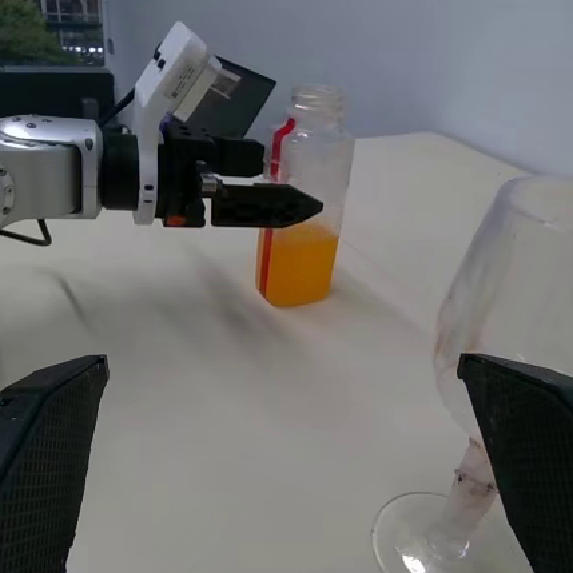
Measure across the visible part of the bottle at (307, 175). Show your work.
Actual size ≈ 16.2 cm
Opposite edges: (289, 305), (320, 85)
Size in the image = √((320 − 289)² + (305 − 85)²) = 222 px
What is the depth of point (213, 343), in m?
0.376
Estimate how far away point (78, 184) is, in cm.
34.0
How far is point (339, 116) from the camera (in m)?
0.358
